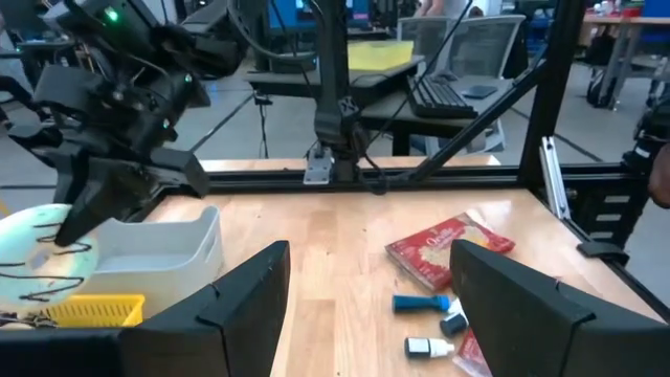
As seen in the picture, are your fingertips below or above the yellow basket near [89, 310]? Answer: In the picture, the fingertips are above the yellow basket near [89, 310].
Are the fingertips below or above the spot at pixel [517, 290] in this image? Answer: The fingertips appear above the spot at pixel [517, 290] in the image.
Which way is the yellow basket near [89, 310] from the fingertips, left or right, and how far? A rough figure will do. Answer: 28 cm left or so.
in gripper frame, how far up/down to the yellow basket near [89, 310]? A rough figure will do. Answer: Shift 19 cm down.
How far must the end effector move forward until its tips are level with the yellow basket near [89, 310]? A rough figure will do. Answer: 20 cm.
